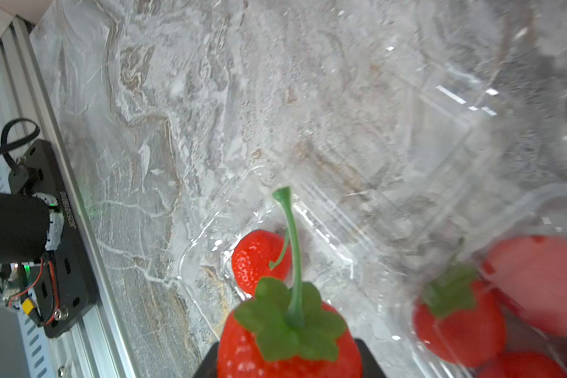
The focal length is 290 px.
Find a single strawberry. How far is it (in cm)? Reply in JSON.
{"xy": [256, 257], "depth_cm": 17.8}
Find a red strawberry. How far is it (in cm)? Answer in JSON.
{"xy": [289, 377], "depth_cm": 6.6}
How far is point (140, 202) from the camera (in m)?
0.266
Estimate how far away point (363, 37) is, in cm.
20.5
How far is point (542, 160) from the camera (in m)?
0.155
